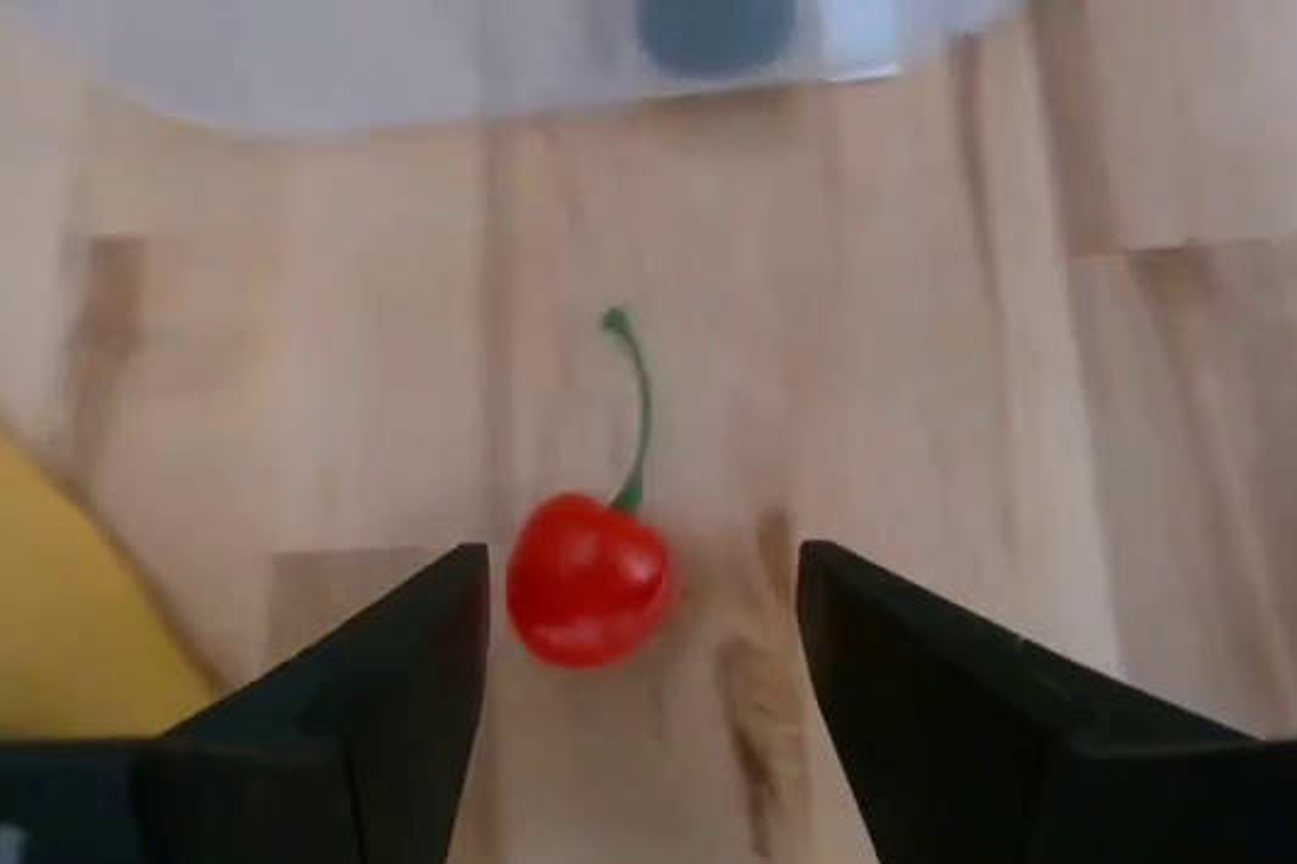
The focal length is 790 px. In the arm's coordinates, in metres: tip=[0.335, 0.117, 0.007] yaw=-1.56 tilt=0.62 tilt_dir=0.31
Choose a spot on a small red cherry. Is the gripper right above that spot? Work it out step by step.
Small red cherry: at (590, 580)
Going straight down, the gripper lands at: (655, 578)
Offset right in the picture ≈ -0.009 m
Offset up in the picture ≈ -0.001 m
Picture right, in the arm's axes = (cos(yaw), sin(yaw)) = (cos(-1.56), sin(-1.56)) = (0.011, -1.000)
Picture up, in the arm's axes = (-sin(yaw), cos(yaw)) = (1.000, 0.011)
Move = offset right * picture right + offset up * picture up = -0.009 * (0.011, -1.000) + (-0.001) * (1.000, 0.011) = (-0.001, 0.009) m
Target = tip + move = (0.335, 0.117) + (-0.001, 0.009) = (0.334, 0.126) m
Length of the move = sqrt((-0.001)^2 + 0.009^2) = 0.009 m
Lined up (within 0.02 m)? 0.009 < 0.02, so yes
